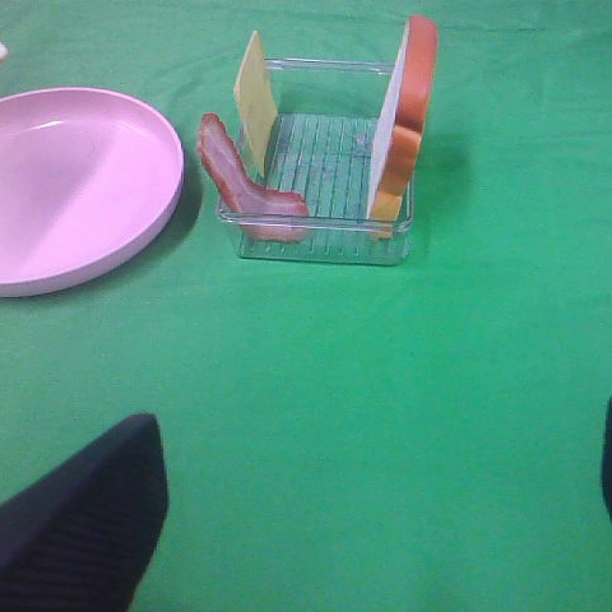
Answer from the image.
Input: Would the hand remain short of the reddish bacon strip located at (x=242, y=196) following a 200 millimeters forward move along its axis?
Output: Yes.
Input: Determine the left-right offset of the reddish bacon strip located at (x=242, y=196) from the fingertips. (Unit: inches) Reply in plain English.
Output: The arm's lateral step to align the jaws with the reddish bacon strip located at (x=242, y=196) is 3.4 inches left.
